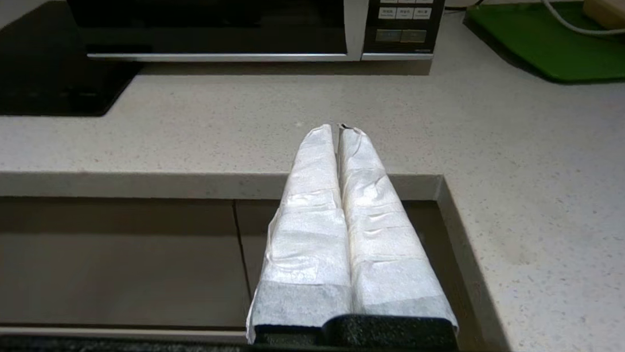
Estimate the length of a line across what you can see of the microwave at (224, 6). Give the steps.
Actual span: about 47.9 cm
Opposite edges: (69, 6), (443, 6)
Span in the image = 443 - 69 = 374 px
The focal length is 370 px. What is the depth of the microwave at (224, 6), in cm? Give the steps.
Distance = focal length * actual span / span in the image = 370 * 47.9 / 374 = 47.4 cm
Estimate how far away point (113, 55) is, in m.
0.513
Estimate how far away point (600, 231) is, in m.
0.309
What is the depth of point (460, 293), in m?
0.330
